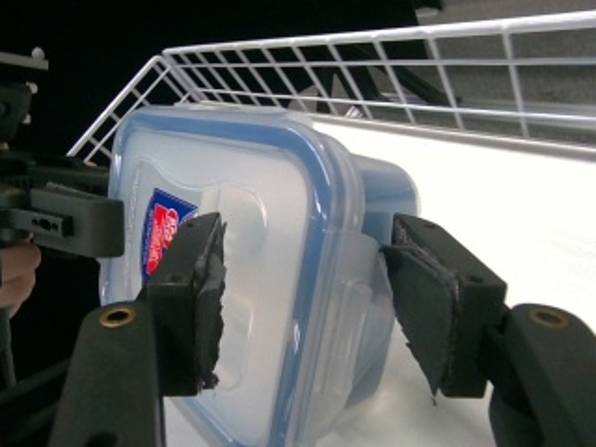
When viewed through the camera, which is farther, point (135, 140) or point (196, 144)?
point (135, 140)

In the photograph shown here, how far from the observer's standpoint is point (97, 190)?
8.24 inches

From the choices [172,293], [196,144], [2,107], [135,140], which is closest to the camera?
[172,293]

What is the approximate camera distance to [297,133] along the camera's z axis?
0.082 meters

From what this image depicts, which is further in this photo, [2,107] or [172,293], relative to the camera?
[2,107]

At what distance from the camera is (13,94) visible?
20.9cm

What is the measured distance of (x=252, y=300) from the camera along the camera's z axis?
9.0 cm

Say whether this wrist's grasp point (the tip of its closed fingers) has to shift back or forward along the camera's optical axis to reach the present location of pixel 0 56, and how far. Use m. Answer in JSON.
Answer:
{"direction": "forward", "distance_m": 0.084}

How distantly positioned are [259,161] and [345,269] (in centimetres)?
3.0

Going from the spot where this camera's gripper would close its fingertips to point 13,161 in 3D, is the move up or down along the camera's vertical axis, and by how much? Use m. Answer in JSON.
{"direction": "up", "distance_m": 0.039}

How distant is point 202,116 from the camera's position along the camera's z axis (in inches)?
4.36

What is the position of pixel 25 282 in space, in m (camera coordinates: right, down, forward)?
(-0.151, 0.033, 0.214)

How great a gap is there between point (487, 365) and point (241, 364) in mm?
51

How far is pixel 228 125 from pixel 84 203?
83 millimetres

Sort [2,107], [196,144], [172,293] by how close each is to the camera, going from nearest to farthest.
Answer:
[172,293] → [196,144] → [2,107]

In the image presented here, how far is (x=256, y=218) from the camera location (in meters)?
0.089

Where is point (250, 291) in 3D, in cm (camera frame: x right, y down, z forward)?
(-1.1, 1.5, 9.0)

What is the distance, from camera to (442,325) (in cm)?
7.5

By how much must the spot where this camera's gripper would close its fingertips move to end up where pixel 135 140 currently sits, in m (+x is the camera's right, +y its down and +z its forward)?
(-0.065, -0.039, 0.041)

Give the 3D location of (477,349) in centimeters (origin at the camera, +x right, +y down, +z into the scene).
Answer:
(3.2, 2.2, 7.3)

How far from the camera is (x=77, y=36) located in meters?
0.846

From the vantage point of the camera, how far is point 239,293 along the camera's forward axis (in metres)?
0.092

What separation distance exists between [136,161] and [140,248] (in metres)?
0.034

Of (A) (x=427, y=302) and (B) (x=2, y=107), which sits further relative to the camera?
(B) (x=2, y=107)

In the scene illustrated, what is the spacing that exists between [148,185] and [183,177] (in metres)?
0.031

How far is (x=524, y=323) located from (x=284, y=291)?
0.140 feet

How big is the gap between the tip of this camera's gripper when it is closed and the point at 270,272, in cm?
2.8
